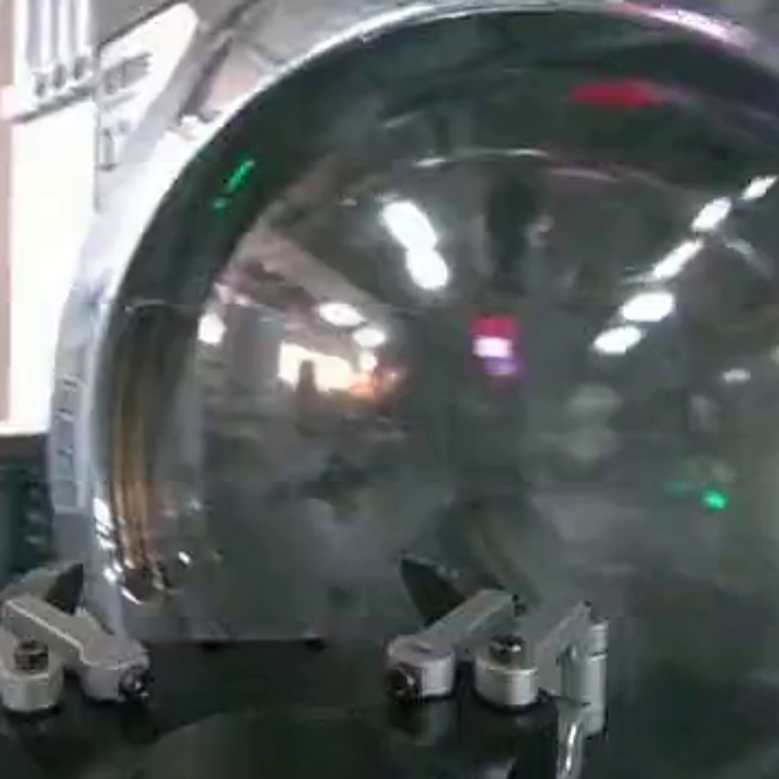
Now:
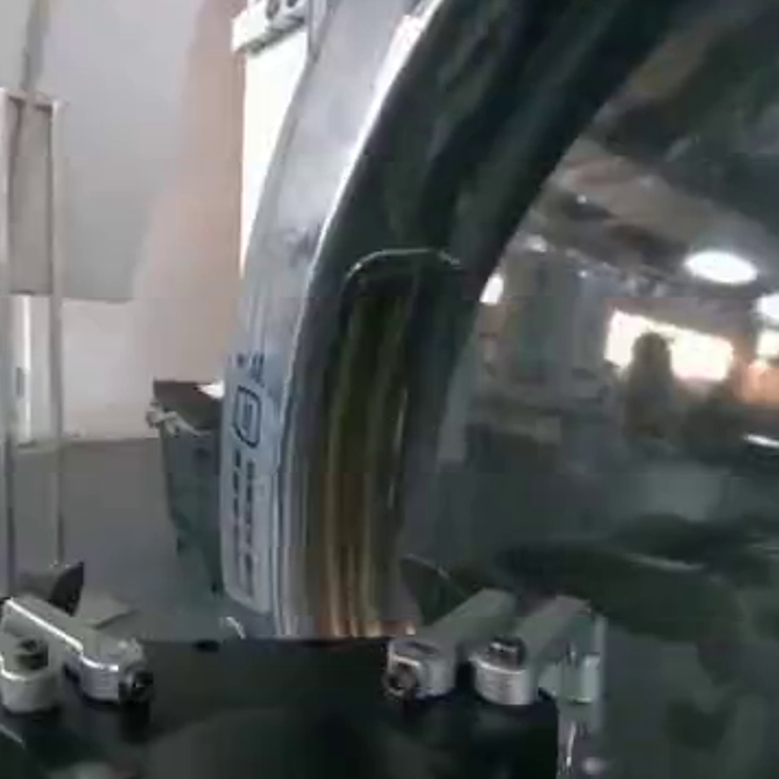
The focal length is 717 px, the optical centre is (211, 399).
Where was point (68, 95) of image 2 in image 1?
out of view
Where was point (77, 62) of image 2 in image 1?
out of view
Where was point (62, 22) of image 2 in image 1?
out of view
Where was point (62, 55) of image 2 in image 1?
out of view
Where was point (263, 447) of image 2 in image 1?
[84, 409]
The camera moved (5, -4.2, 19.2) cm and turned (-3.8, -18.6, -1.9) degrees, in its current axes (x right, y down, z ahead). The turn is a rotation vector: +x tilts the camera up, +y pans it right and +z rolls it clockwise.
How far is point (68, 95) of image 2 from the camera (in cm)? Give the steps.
Same point in image 1: out of view, so can't triangulate
Estimated depth ≈ 142.8 cm
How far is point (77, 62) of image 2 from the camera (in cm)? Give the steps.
Same point in image 1: out of view, so can't triangulate
Estimated depth ≈ 141.6 cm
